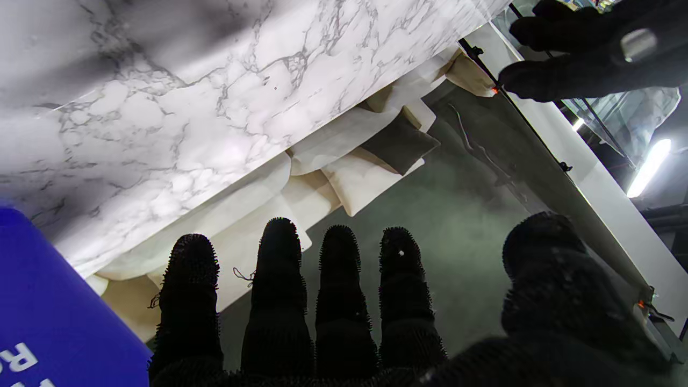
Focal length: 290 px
Quick sanity check: point (x=35, y=78) more than 2 in out from the camera?
(A) Yes
(B) No

(A) Yes

From where this photo was taken, how far away is point (x=313, y=123)?
(A) 18.3 in
(B) 35.9 in

(A) 18.3 in

Of the two, point (x=475, y=89) and point (x=88, y=191), which one is farther back?
(A) point (x=475, y=89)
(B) point (x=88, y=191)

(A) point (x=475, y=89)

Is point (x=166, y=124) nearer to the point the photo was taken from than point (x=517, y=115)?
(A) Yes
(B) No

(A) Yes

I'm checking: point (x=466, y=189) further than 70 in from the camera?
(A) Yes
(B) No

(B) No

dist point (x=475, y=89) to point (x=35, y=78)?
(A) 47.6 in
(B) 73.9 in

(A) 47.6 in

